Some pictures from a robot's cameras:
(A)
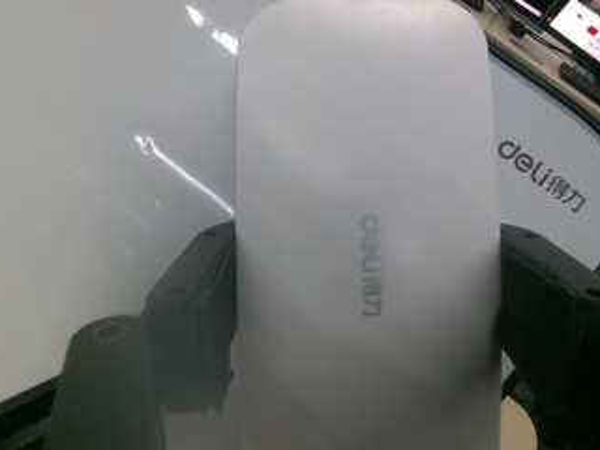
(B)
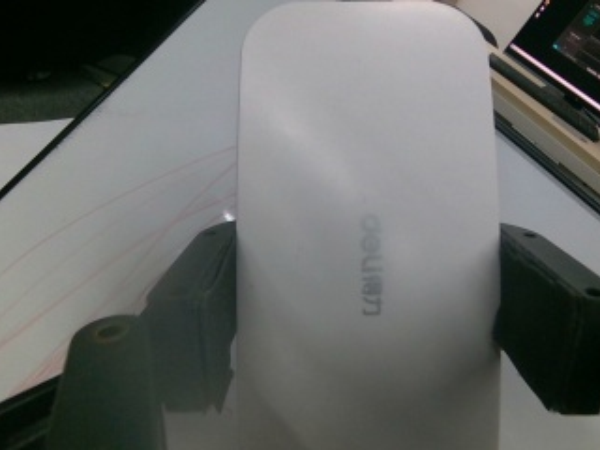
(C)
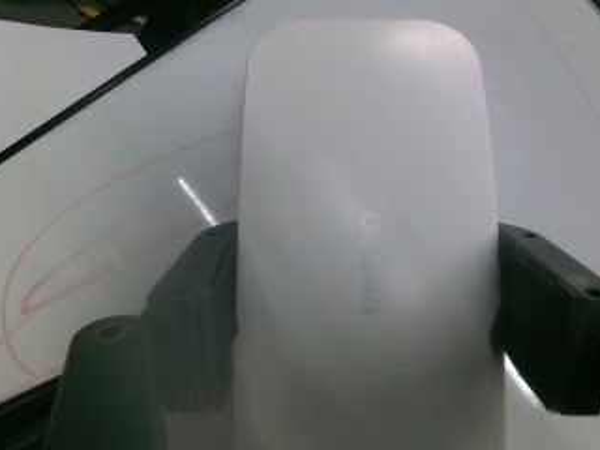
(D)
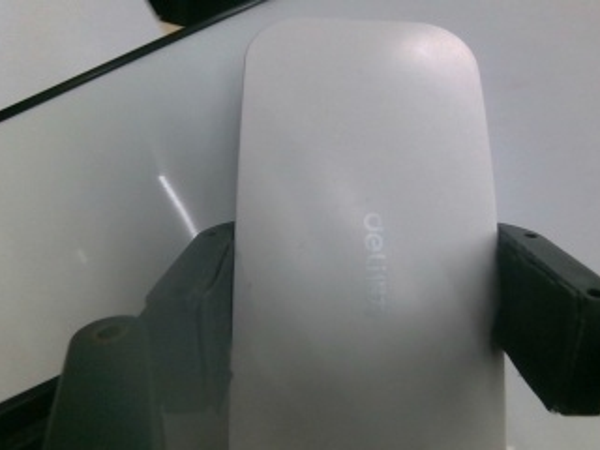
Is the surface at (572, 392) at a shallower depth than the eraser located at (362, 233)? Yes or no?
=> yes
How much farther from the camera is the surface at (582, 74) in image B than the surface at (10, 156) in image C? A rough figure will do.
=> 118 centimetres
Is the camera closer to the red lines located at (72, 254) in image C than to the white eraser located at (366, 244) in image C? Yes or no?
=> no
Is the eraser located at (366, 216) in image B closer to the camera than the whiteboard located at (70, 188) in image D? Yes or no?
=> yes
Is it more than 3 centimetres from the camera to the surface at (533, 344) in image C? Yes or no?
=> yes
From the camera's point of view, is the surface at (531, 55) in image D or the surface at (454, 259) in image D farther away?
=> the surface at (531, 55) in image D
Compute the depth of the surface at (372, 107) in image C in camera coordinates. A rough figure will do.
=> about 10 centimetres
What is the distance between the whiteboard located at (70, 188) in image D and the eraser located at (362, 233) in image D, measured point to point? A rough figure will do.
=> about 8 centimetres
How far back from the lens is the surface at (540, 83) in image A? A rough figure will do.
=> about 12 centimetres
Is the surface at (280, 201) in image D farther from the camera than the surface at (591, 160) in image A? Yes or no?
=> no
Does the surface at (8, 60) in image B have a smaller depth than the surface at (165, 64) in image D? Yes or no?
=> no
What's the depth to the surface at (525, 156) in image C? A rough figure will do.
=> about 12 centimetres
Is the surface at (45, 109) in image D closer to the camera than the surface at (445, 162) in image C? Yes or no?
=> no
